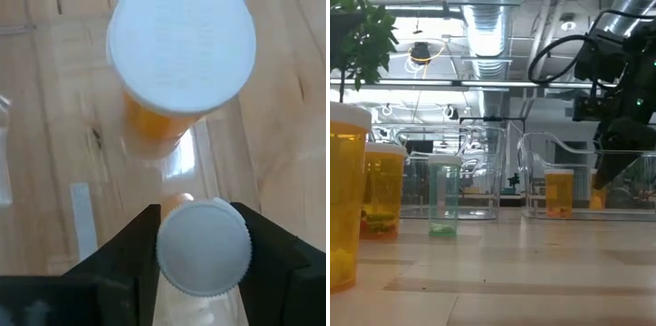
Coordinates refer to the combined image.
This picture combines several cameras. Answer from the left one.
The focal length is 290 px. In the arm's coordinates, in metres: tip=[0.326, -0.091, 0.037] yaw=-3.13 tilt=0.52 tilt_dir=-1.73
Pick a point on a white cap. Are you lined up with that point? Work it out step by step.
White cap: at (203, 246)
Where the gripper would land: (184, 214)
Gap right in the image ~ 0.000 m
Gap up in the image ~ -0.009 m
Image right, in the arm's axes = (cos(yaw), sin(yaw)) = (cos(-3.13), sin(-3.13)) = (-1.000, -0.012)
Image up, in the arm's axes = (-sin(yaw), cos(yaw)) = (0.012, -1.000)
Move = gap right * image right + gap up * image up = 0.000 * (-1.000, -0.012) + (-0.009) * (0.012, -1.000) = (0.000, 0.009) m
Target = tip + move = (0.326, -0.091) + (0.000, 0.009) = (0.326, -0.082) m
Distance to move = sqrt(0.000**2 + 0.009**2) = 0.009 m
Lined up (within 0.02 m)? 0.009 < 0.02, so yes
